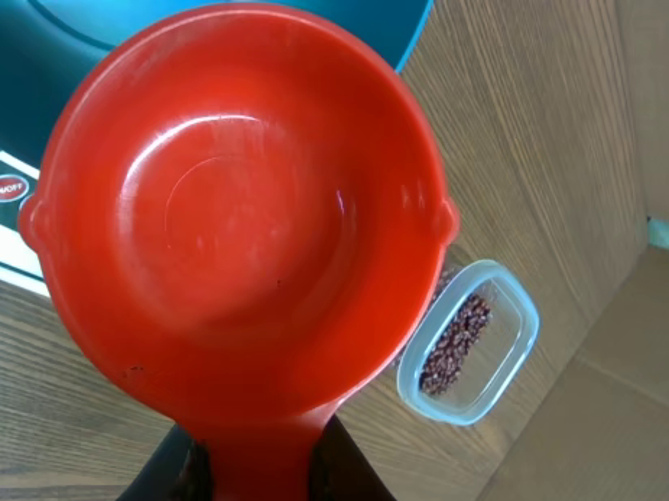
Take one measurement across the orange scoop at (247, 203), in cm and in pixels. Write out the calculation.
Physical size ≈ 7.0 cm
Edge pixels: (137, 399), (345, 32)
Size in the image = √((345 - 137)² + (399 - 32)²) = 422 px
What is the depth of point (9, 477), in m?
0.253
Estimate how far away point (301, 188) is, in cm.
9.9
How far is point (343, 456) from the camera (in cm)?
7.0
